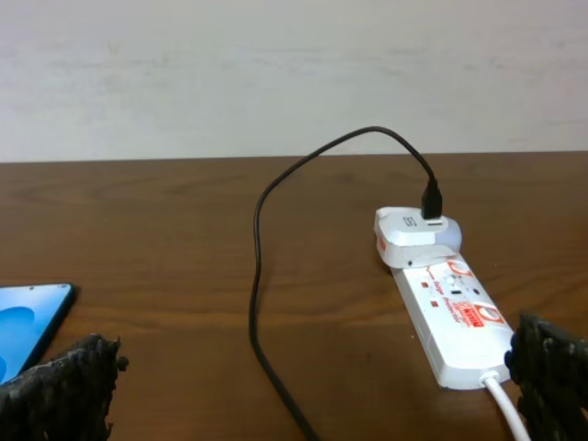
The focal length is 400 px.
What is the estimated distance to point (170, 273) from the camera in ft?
1.26

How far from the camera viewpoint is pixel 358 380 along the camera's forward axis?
0.28 meters

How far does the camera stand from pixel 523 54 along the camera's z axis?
1.811 ft

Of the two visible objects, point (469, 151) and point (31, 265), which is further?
point (469, 151)

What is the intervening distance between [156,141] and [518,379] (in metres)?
0.59

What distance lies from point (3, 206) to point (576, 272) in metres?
0.65

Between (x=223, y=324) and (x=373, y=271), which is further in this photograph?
(x=373, y=271)

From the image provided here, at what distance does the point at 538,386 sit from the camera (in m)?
0.08

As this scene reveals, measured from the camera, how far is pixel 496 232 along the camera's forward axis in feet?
1.43

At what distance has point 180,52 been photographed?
538 millimetres

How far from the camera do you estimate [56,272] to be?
0.39 m

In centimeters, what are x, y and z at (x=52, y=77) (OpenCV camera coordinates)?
(-33.5, -19.8, 55.0)

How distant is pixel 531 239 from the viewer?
0.42 meters

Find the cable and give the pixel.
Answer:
(259,245)

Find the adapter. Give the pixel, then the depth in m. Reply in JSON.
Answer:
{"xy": [417, 233], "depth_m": 0.335}

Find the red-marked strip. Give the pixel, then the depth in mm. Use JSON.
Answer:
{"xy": [458, 311], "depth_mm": 299}

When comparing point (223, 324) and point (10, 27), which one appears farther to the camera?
point (10, 27)

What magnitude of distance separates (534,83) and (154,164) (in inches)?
22.62

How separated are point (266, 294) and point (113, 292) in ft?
0.46

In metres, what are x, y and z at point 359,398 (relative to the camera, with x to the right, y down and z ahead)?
(0.044, 0.121, 0.268)
